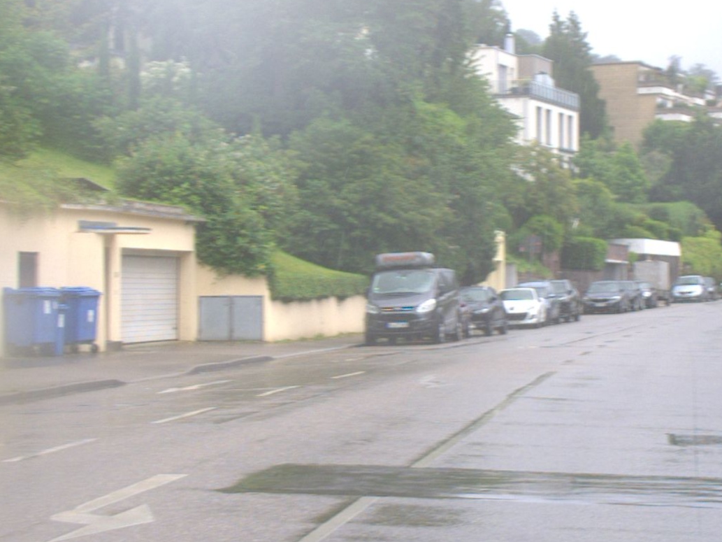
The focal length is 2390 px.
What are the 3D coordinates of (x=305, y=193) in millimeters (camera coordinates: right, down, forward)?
(-1479, -2056, 64175)

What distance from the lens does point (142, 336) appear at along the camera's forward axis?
53749 millimetres

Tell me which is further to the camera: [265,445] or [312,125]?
[312,125]

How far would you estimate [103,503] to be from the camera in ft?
51.6

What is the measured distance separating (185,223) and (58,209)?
8.66 meters

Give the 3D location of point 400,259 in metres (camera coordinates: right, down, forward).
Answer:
(1.01, -0.29, 61.97)

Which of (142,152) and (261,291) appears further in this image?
(142,152)

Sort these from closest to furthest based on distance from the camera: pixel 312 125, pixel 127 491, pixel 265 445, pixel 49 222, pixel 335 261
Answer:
1. pixel 127 491
2. pixel 265 445
3. pixel 49 222
4. pixel 335 261
5. pixel 312 125

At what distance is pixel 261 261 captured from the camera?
58.7 meters

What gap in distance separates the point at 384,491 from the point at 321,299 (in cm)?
4663

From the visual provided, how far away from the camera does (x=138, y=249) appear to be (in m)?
51.9

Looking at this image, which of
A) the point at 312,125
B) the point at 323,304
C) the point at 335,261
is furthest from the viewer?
the point at 312,125

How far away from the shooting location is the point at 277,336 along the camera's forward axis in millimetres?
58882

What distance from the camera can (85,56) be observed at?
7542cm

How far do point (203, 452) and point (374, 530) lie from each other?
239 inches

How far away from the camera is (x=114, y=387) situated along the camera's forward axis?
119 ft

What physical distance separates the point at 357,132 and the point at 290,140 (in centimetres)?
869

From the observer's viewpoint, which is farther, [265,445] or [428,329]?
[428,329]

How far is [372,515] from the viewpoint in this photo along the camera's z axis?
15.4 meters

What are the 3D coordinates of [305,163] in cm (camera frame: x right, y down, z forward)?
(-150, -287, 6443)

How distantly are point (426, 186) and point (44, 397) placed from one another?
134 feet

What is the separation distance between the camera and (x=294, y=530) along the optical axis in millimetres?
14182

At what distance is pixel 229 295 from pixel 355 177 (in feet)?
46.9
